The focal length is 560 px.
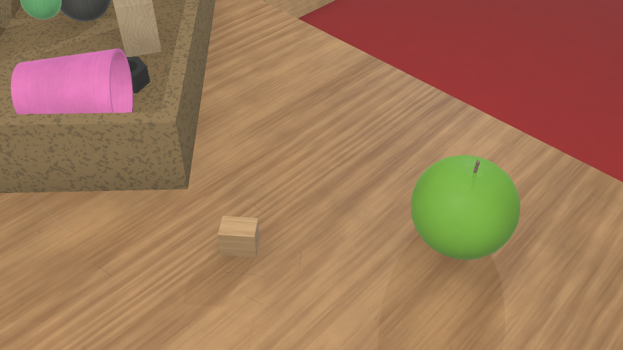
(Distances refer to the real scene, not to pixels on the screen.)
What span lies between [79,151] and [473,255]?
1.059ft

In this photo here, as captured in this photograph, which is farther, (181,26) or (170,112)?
(181,26)

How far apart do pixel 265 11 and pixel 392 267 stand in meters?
0.427

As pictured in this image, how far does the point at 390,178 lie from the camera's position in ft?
1.678

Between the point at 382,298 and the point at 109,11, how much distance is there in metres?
0.524

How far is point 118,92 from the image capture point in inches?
22.05

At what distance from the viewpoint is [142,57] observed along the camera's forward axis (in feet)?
2.100

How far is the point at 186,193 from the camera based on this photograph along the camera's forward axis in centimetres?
49.2

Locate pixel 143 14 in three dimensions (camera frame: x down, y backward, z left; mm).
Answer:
(-175, -613, 183)

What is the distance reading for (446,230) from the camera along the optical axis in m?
0.406

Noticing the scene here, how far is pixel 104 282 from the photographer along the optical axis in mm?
423

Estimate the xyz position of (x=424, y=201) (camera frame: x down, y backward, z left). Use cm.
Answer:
(2.0, -41.6, -8.4)

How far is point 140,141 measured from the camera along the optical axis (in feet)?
1.494

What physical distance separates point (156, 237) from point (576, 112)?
149.6 centimetres

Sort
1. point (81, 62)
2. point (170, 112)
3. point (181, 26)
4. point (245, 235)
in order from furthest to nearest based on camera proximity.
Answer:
point (181, 26)
point (81, 62)
point (170, 112)
point (245, 235)

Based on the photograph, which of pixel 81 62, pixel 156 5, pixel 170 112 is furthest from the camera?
pixel 156 5

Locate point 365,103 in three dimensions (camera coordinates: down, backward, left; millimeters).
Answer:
(-76, -593, -57)

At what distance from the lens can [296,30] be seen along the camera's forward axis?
699mm

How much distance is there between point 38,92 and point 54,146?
0.070m

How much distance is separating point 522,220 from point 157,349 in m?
0.311

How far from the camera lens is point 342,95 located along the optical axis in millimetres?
602

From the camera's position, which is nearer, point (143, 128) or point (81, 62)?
point (143, 128)

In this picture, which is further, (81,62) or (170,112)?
(81,62)
